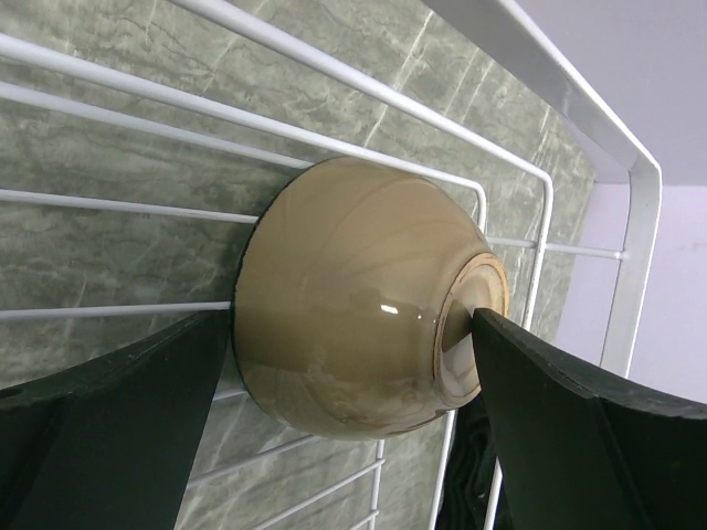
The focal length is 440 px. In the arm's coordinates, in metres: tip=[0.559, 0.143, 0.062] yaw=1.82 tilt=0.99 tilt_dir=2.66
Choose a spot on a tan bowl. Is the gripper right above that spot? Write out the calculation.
Tan bowl: at (365, 265)
Spot straight below the gripper: (346, 316)
Error right in the image ≈ -0.007 m, after correcting for the viewing angle (in raw pixels, the point is right of the landing spot)
Error up in the image ≈ 0.021 m
Image right, in the arm's axes = (cos(yaw), sin(yaw)) = (cos(1.82), sin(1.82)) = (-0.247, 0.969)
Image up, in the arm's axes = (-sin(yaw), cos(yaw)) = (-0.969, -0.247)
Move = error right * image right + error up * image up = -0.007 * (-0.247, 0.969) + 0.021 * (-0.969, -0.247) = (-0.019, -0.012) m
New position = tip + move = (0.559, 0.143) + (-0.019, -0.012) = (0.540, 0.131) m
Distance to move = sqrt((-0.019)^2 + (-0.012)^2) = 0.022 m
Lined up (within 0.02 m)? 0.022 >= 0.02, so no
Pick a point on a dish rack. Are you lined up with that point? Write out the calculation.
Dish rack: at (497, 24)
Spot straight below the gripper: (346, 316)
Error right in the image ≈ -0.032 m, after correcting for the viewing angle (in raw pixels, the point is right of the landing spot)
Error up in the image ≈ 0.070 m
Image right, in the arm's axes = (cos(yaw), sin(yaw)) = (cos(1.82), sin(1.82)) = (-0.247, 0.969)
Image up, in the arm's axes = (-sin(yaw), cos(yaw)) = (-0.969, -0.247)
Move = error right * image right + error up * image up = -0.032 * (-0.247, 0.969) + 0.070 * (-0.969, -0.247) = (-0.060, -0.048) m
New position = tip + move = (0.559, 0.143) + (-0.060, -0.048) = (0.499, 0.095) m
Distance to move = sqrt((-0.060)^2 + (-0.048)^2) = 0.077 m
Lined up (within 0.02 m)? 0.077 >= 0.02, so no
